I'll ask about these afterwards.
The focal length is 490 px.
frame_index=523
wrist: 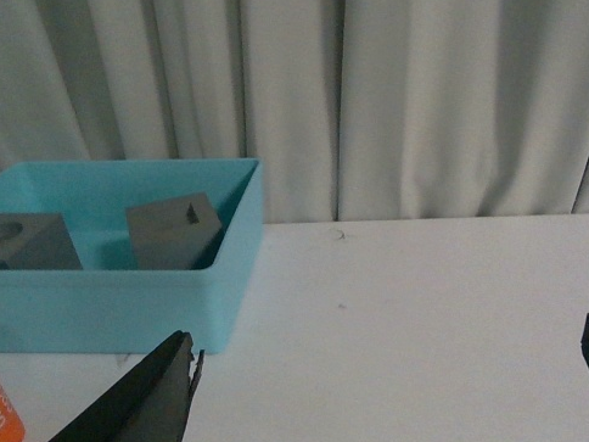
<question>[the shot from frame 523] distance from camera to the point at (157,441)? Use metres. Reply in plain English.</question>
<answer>In camera coordinates, the point at (157,441) has a depth of 0.084 m.</answer>
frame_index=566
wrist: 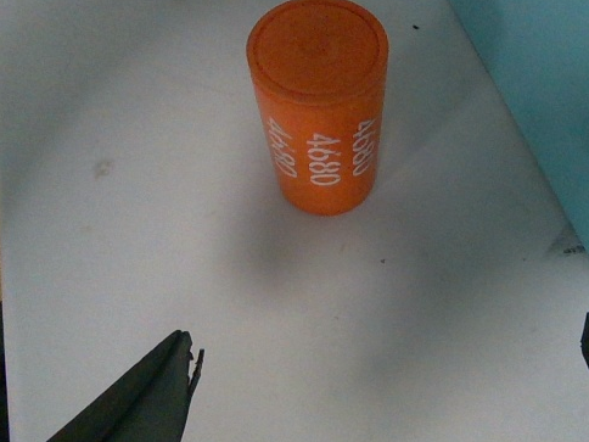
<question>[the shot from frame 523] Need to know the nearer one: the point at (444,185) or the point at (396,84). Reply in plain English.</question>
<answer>Out of the point at (444,185) and the point at (396,84), closest to the camera is the point at (396,84).</answer>
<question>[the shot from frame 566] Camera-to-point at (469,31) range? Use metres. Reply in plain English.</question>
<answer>Relative to the camera, the point at (469,31) sits at a depth of 0.250 m.</answer>
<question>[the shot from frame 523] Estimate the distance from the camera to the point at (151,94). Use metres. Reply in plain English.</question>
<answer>Along the camera's viewing axis, the point at (151,94) is 0.575 m out.</answer>
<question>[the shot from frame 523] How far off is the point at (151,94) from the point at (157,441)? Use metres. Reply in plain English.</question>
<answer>The distance of the point at (157,441) from the point at (151,94) is about 0.543 m.</answer>
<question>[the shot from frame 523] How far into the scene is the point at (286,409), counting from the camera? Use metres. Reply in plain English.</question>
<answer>The point at (286,409) has a depth from the camera of 0.399 m.</answer>
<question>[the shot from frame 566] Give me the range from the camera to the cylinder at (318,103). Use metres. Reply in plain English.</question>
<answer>The depth of the cylinder at (318,103) is 0.148 m.</answer>
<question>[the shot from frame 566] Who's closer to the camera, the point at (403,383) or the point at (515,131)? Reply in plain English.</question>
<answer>Comparing the point at (403,383) and the point at (515,131), the smaller distance from the camera belongs to the point at (403,383).</answer>
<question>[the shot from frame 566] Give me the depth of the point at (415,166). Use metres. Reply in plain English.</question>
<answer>The depth of the point at (415,166) is 0.226 m.</answer>
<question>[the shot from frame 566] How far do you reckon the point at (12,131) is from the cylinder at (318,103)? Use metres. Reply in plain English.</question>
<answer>The cylinder at (318,103) lies at a distance from the point at (12,131) of about 0.178 m.</answer>
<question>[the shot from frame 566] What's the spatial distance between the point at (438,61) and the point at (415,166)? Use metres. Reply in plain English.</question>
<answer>Taking depth into account, the point at (438,61) and the point at (415,166) are 0.067 m apart.</answer>
